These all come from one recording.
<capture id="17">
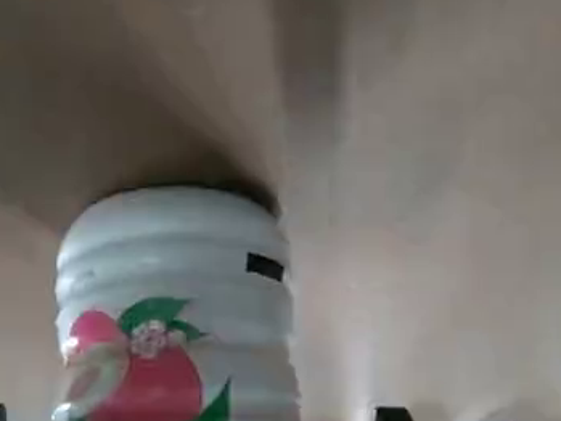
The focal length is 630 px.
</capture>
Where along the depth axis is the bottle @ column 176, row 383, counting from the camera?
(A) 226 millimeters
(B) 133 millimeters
B
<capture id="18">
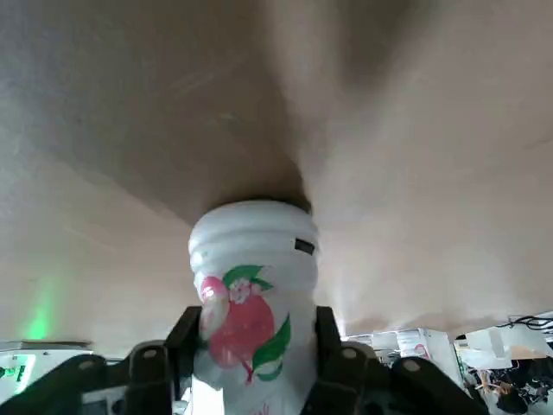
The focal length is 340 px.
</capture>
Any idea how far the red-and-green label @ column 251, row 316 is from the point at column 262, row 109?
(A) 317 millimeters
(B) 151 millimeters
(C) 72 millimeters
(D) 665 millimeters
C
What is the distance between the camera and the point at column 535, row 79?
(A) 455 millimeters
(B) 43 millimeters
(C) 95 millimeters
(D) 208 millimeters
C
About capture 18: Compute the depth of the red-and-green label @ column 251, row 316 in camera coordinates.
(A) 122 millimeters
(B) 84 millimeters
A
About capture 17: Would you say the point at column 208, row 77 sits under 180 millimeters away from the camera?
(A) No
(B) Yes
B
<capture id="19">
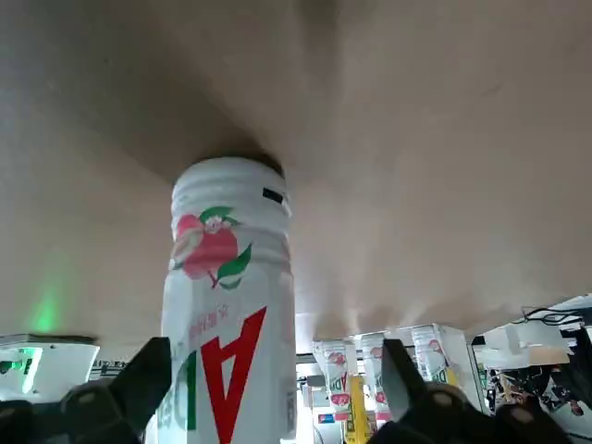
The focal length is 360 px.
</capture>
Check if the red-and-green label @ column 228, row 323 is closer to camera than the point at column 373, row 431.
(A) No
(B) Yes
B
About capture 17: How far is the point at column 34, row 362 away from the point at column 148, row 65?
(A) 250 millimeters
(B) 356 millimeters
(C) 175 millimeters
A
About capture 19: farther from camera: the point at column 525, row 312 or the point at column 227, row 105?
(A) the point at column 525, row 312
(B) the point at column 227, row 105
A
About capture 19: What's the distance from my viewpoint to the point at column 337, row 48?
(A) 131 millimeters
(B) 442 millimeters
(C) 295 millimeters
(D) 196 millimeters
A
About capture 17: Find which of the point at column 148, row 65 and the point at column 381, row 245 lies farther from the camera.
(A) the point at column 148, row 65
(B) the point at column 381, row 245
B
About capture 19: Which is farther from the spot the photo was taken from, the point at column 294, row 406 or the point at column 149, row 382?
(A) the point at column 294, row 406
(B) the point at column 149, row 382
A
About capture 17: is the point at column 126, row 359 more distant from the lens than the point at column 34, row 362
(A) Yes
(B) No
B
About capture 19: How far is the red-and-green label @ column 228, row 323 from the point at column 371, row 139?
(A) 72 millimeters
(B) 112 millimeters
B
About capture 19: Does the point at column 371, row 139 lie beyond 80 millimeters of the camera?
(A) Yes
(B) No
A
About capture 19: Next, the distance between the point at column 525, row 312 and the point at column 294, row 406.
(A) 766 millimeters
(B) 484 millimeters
A
